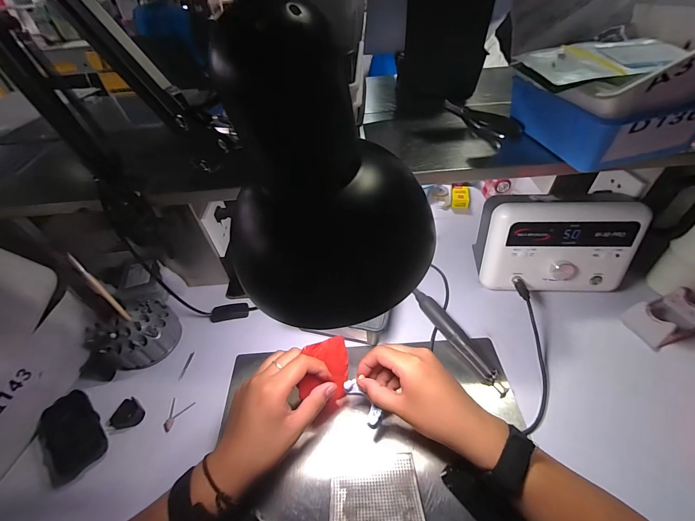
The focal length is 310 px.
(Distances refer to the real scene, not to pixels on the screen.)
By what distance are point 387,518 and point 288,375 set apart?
17.7cm

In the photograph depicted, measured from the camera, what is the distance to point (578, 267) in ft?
1.585

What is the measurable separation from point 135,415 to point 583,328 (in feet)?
2.192

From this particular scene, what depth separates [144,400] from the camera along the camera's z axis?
438 mm

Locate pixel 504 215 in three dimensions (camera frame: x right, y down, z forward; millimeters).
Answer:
(234, -68, 462)

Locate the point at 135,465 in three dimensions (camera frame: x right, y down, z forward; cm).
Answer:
(-27.3, 26.5, 39.9)

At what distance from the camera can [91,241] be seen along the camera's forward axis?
0.643 metres

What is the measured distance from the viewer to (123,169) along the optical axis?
1.137 ft

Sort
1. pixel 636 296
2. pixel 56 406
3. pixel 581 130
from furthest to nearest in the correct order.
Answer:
1. pixel 636 296
2. pixel 56 406
3. pixel 581 130

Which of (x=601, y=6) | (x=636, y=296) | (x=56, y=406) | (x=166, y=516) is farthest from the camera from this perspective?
(x=636, y=296)

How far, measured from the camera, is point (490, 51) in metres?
0.494

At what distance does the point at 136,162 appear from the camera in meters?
0.355

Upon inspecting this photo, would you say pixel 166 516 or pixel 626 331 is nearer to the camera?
pixel 166 516

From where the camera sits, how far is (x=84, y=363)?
0.471 metres

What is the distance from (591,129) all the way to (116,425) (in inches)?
26.81

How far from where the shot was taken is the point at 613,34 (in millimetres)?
370

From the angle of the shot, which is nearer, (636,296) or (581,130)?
(581,130)

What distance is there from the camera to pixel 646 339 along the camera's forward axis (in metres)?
0.453

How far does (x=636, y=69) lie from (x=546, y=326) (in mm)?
348

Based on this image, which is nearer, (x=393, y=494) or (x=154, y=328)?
(x=393, y=494)

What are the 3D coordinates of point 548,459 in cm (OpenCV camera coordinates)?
(19.5, 19.4, 30.0)

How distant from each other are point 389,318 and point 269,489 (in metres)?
0.277

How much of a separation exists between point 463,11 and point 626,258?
0.464m
